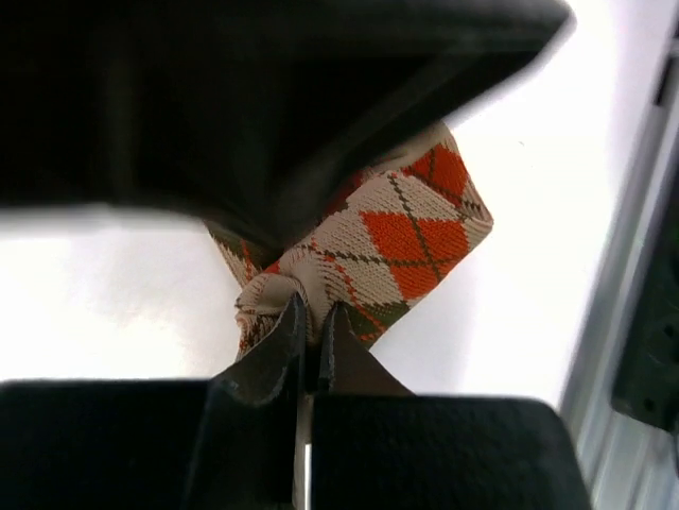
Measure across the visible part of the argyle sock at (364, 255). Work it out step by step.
Actual span ≈ 11.0 cm
Edge pixels: (236, 314), (482, 201)
Span in pixels = √((482 − 236)² + (314 − 201)²) = 271 px
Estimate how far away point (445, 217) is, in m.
0.147
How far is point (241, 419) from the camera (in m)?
0.045
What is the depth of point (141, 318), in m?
0.170
